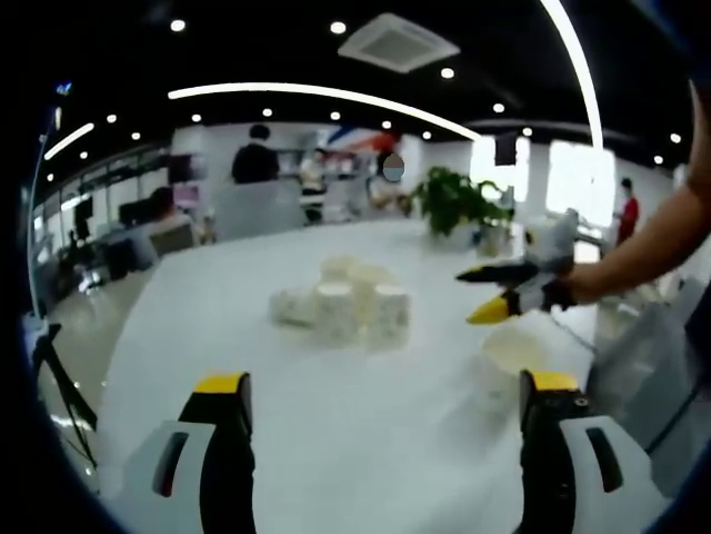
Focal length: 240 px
From the camera's viewpoint, the farther of the large white table at (221, 335) and the spot at pixel (431, 156) is the spot at pixel (431, 156).
From the spot at pixel (307, 423) to the large white table at (221, 335) it is 229 mm.
For the spot at pixel (286, 416) versus the spot at pixel (204, 183), closer to the camera is the spot at pixel (286, 416).
The spot at pixel (229, 126) lies at roughly 3295 mm from the camera.
The distance from the camera to the spot at pixel (517, 417) is 205 mm.
